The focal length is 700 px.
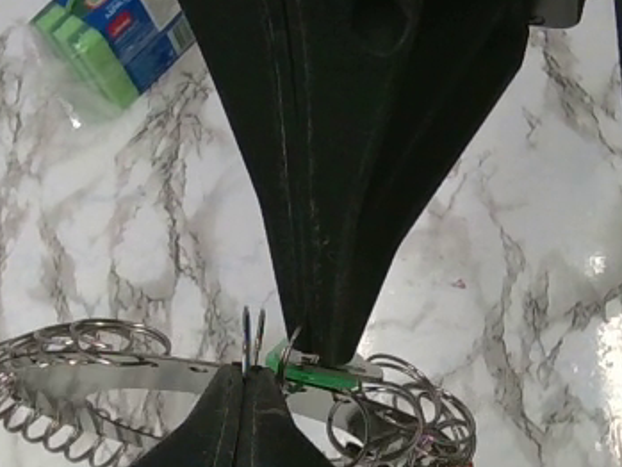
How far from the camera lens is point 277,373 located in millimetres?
151

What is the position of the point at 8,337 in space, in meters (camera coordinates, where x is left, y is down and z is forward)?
(0.222, 0.076, 0.495)

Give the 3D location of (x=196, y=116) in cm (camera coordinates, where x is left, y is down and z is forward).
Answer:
(9.0, -9.1, 55.7)

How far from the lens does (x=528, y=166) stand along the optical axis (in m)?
0.485

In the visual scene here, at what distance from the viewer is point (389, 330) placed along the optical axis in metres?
0.448

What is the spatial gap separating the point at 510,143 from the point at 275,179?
40.1 cm

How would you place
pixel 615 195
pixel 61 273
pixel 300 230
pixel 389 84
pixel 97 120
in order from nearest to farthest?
pixel 389 84, pixel 300 230, pixel 615 195, pixel 61 273, pixel 97 120

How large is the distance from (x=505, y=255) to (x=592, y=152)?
96mm

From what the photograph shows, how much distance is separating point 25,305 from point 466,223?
32.2 centimetres

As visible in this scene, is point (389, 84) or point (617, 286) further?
point (617, 286)

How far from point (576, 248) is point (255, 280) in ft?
0.689

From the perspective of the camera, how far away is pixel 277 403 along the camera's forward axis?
11.7 centimetres

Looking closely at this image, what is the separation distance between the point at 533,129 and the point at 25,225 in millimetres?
385

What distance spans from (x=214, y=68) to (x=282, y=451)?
2.45 inches

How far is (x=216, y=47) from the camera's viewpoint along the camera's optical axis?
113mm

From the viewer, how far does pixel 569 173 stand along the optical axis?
0.476 metres

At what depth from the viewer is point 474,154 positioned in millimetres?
496

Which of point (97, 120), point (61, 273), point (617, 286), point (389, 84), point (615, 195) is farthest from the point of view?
point (97, 120)

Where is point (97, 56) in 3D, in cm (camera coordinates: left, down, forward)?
(15.9, -13.1, 52.4)

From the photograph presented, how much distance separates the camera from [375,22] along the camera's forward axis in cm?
9.9

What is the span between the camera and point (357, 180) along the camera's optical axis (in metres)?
0.117

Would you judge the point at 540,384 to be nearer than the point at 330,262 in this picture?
No
